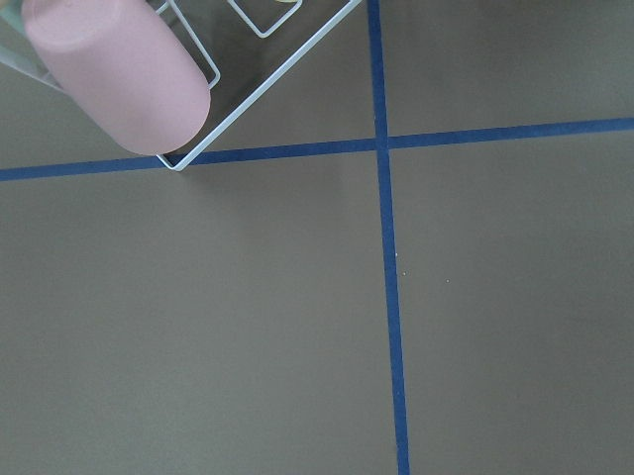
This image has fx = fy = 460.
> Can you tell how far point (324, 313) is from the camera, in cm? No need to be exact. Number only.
39
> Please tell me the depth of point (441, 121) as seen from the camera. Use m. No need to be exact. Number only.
0.38
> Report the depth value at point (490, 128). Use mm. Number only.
381
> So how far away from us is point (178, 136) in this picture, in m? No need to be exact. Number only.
0.30
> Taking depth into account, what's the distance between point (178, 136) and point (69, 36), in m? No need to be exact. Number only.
0.08
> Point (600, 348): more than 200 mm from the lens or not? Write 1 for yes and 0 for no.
1
